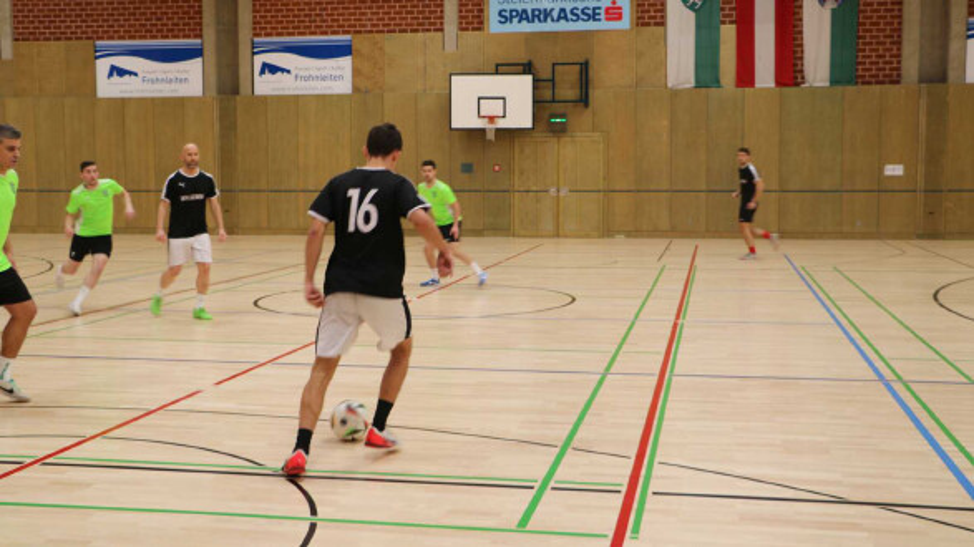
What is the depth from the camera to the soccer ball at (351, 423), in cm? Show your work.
Opposite edges: (348, 399), (348, 442)
Physical span parallel to the image plane: about 25.4 cm
Span in pixels = 442 - 399 = 43 px
Focal length: about 1030 px
Distance from the camera = focal length * physical span / span in pixels = 1030 * 25.4 / 43 = 608.4 cm
